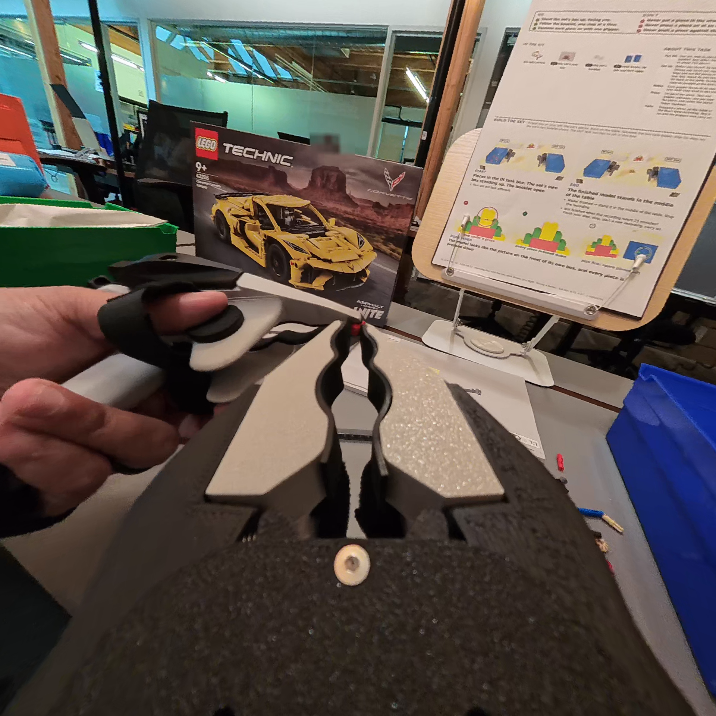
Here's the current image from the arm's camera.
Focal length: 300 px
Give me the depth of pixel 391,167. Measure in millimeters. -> approx. 459 millimeters
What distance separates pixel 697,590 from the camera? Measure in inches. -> approx. 7.9 inches
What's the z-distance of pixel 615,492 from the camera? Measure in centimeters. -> approx. 30.3 centimeters
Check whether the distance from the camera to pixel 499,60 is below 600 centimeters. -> yes
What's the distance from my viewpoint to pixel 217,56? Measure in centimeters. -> approx. 439.6 centimeters
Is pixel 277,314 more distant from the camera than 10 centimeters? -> yes
